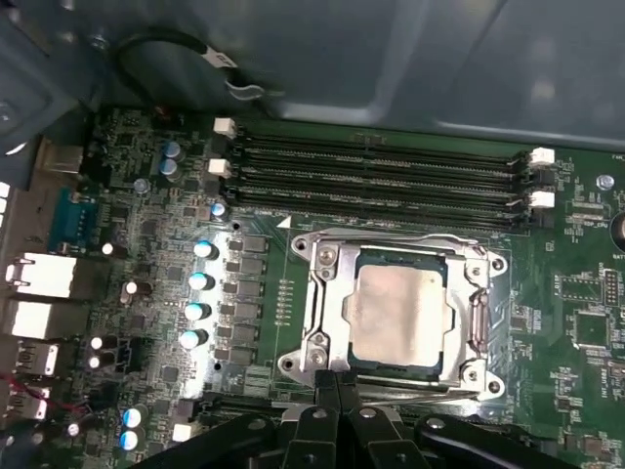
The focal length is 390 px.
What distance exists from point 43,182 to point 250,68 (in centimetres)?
10.3

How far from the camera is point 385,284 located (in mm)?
175

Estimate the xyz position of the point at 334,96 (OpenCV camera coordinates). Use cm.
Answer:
(1.1, -6.7, 18.1)

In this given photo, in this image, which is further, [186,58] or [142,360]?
[142,360]

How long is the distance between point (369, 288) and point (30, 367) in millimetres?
150

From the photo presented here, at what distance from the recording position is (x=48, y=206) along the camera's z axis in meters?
0.173

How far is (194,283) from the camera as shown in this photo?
176mm

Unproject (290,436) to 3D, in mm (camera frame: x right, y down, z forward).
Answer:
(-6, 56, 109)

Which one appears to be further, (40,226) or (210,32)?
(40,226)

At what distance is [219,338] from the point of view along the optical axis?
7.06 inches

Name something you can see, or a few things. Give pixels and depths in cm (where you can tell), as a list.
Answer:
- black cable (178, 37)
- green motherboard (587, 382): 17.6 cm
- cpu cover (461, 309): 17.4 cm

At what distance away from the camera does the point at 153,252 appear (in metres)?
0.186

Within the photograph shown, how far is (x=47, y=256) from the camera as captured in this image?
157 millimetres

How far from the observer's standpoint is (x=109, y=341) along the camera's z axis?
6.81 inches

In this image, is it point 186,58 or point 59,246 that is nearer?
point 186,58

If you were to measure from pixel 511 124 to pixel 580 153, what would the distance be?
0.044 m

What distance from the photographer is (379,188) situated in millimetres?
188

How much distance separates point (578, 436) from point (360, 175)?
6.07 inches
